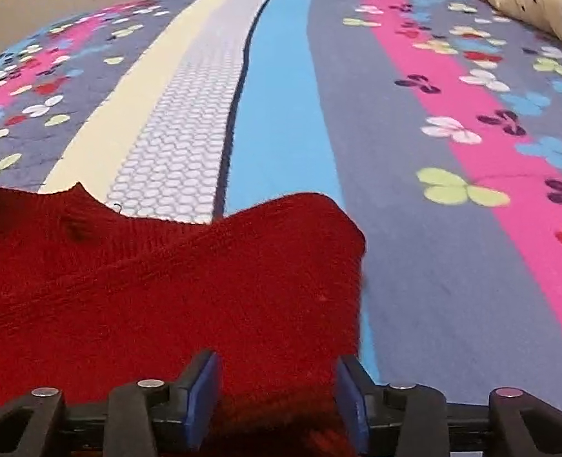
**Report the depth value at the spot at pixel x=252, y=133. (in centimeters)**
49.7 centimeters or so.

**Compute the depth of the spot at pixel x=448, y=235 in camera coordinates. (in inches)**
Somewhere near 13.3 inches.

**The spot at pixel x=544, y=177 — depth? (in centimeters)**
The camera is 40.2 centimeters from the spot at pixel x=544, y=177.

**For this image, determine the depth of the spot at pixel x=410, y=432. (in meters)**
0.075 meters from the camera.

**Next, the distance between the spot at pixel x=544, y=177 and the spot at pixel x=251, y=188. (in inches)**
About 10.7 inches, straight-line.

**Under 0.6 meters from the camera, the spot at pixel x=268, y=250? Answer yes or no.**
Yes

